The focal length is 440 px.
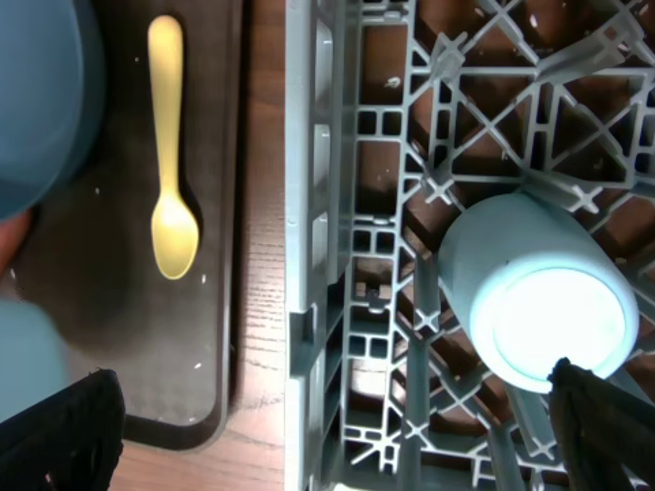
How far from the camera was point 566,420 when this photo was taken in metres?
0.09

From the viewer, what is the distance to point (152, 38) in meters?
0.26

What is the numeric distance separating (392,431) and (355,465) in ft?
0.12

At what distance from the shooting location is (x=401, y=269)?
0.889ft

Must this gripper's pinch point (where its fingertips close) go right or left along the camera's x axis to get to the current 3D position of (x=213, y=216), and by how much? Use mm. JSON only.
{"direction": "left", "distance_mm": 73}

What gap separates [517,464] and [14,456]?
0.877 ft

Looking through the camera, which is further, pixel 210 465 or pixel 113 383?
pixel 210 465

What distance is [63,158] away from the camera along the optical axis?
254 mm

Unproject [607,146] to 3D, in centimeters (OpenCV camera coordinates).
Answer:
(14.1, -5.0, 22.1)

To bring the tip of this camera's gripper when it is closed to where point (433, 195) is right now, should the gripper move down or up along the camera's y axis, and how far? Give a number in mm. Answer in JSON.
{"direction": "up", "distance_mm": 57}

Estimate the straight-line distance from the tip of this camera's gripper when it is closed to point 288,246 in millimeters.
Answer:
92

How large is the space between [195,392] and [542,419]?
232mm

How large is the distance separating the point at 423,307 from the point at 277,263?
0.13 meters

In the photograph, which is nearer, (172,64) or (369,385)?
(172,64)

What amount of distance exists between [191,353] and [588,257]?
259 millimetres

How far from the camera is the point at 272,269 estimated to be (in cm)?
29.0

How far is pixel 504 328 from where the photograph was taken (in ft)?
0.53

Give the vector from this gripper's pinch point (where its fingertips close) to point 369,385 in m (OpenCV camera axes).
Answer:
(0.028, 0.059, 0.200)

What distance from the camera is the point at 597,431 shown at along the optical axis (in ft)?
0.26

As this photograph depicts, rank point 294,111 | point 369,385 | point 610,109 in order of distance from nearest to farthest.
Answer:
1. point 294,111
2. point 610,109
3. point 369,385

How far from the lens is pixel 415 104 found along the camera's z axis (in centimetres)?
24.4

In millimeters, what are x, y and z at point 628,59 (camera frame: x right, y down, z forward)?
(148, -91, 215)

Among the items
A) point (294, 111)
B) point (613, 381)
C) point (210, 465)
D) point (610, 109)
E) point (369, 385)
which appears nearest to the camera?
point (294, 111)

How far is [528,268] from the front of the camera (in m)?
0.16

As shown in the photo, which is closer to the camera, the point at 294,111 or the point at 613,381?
the point at 294,111

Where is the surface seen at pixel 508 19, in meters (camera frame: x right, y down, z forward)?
(0.087, -0.109, 0.211)

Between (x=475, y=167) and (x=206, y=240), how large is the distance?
0.17m
